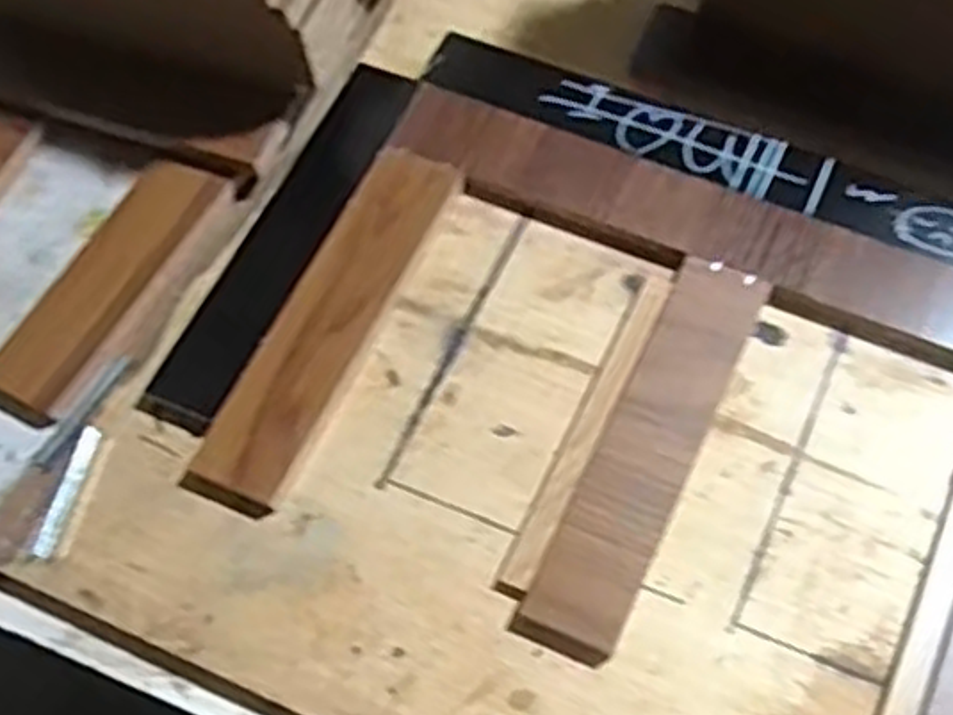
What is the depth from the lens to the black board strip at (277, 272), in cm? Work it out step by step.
Edge pixels: (386, 73), (166, 422)
Real size parallel to the image plane ≈ 28.4 cm
Size in pixels = √((386 − 166)² + (422 − 73)²) = 413 px
Focal length ≈ 1050 px
Distance from the camera = focal length × real size / size in pixels = 1050 × 28.4 / 413 = 72.2 cm
